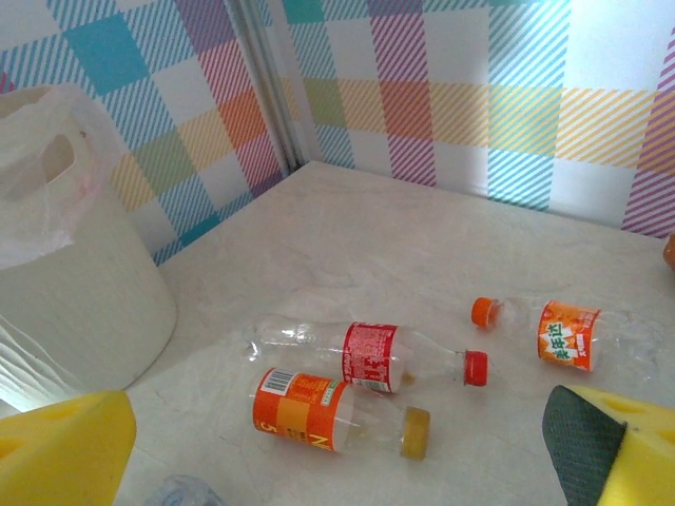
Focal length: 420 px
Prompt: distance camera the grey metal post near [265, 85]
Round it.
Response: Approximately 78 centimetres

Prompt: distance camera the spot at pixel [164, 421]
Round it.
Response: Approximately 44 centimetres

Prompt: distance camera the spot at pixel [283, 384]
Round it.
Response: Approximately 37 centimetres

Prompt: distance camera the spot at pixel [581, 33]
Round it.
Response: Approximately 42 centimetres

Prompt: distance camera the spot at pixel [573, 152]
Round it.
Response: Approximately 50 centimetres

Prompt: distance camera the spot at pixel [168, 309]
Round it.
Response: Approximately 54 centimetres

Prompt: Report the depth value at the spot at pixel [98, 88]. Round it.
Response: Approximately 60 centimetres

